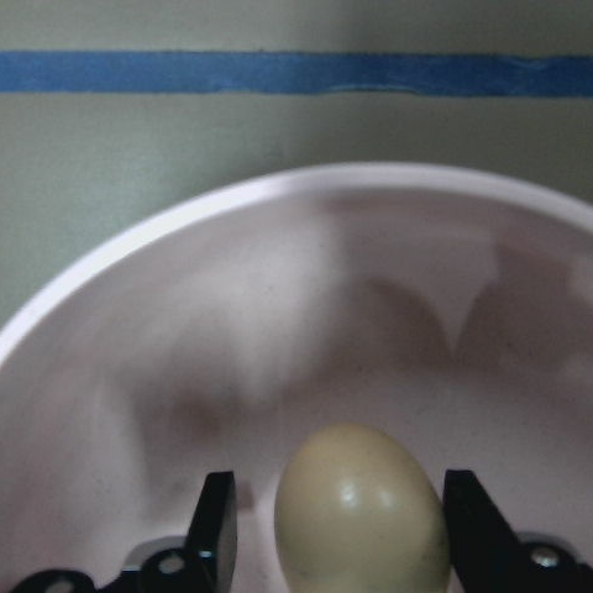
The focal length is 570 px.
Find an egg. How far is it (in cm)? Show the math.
Position in the image: (360, 528)
Edges: (274, 508), (441, 508)
Size in the image = 441 - 274 = 167 px
Real size ≈ 4.0 cm
Distance = focal length × real size / size in the image = 570 × 4.0 / 167 = 13.7 cm
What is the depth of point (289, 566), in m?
0.137
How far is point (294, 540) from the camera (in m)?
0.134
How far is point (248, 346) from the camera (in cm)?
15.4
